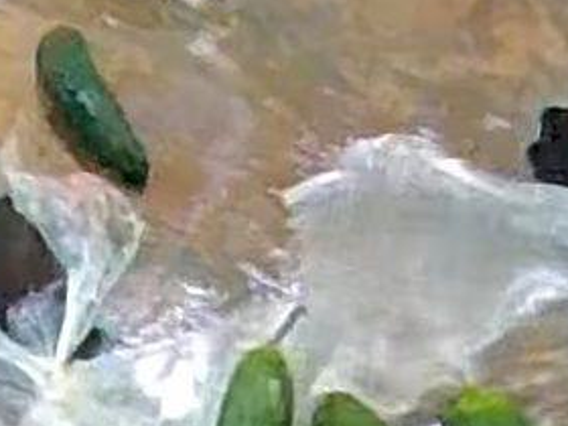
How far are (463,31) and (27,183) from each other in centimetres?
31.2

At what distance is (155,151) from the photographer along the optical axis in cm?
90.3

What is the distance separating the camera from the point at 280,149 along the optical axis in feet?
3.038

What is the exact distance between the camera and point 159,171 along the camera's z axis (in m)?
0.896

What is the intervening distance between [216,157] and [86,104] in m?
0.089

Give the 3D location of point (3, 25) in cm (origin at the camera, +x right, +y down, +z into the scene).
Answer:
(-19.1, -12.8, 98.9)

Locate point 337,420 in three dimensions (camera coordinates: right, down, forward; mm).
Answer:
(26, 101, 720)

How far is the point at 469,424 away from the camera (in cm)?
75.5

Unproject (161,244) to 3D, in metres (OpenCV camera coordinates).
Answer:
(-0.072, 0.019, 0.864)

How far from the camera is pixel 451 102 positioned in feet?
3.144

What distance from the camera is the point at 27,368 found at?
2.470ft

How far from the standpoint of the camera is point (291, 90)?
0.958 meters

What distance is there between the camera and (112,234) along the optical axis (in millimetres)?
855

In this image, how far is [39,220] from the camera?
0.874m
